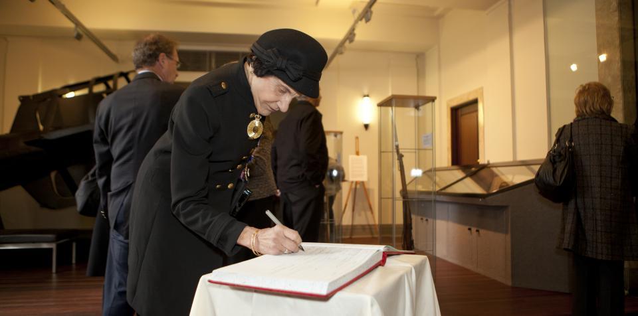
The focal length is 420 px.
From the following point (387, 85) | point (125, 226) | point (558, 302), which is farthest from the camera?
point (387, 85)

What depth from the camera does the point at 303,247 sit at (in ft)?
3.68

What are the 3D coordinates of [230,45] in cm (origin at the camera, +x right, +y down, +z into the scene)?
(-160, -204, 761)

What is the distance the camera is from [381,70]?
312 inches

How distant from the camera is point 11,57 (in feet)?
23.5

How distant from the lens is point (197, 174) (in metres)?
1.07

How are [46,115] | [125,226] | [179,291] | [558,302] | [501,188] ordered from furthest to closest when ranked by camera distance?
[46,115]
[501,188]
[558,302]
[125,226]
[179,291]

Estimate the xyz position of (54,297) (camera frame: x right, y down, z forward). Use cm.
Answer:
(-231, 122, 367)

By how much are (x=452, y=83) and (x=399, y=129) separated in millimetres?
3601

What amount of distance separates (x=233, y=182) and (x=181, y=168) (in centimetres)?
19

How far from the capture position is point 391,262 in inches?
40.3

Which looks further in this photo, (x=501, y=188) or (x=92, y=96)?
(x=92, y=96)

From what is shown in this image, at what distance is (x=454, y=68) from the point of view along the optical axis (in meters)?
6.94

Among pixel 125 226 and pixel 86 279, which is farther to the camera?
pixel 86 279

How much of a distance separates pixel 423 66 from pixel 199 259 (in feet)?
24.2

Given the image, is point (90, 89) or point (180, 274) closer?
point (180, 274)

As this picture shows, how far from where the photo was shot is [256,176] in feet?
5.85

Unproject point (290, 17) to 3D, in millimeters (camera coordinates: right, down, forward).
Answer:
(-465, -2316, 6938)

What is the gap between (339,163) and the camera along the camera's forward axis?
6539mm

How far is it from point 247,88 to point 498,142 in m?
5.29

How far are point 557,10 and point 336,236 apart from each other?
400 cm

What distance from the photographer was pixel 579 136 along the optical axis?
2.54 m

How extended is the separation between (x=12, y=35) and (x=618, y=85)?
8.68 metres
